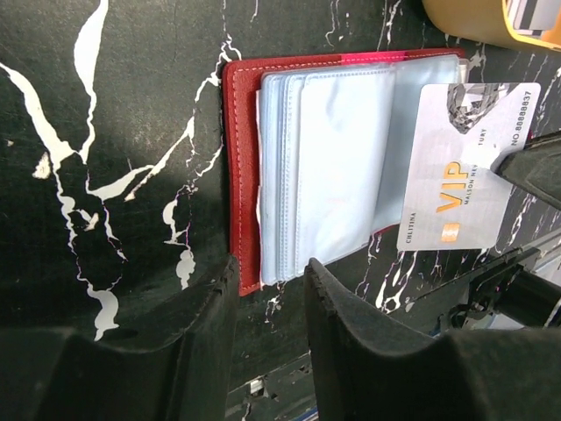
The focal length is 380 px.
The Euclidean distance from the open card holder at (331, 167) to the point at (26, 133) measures 11.4 centimeters.
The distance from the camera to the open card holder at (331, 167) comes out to 17.0 centimeters.
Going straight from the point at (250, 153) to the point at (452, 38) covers 14.7 centimeters.
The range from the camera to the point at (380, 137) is 18.5 centimeters.
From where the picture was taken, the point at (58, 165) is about 11.2 centimeters away.
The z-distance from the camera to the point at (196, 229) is 15.3 centimeters.
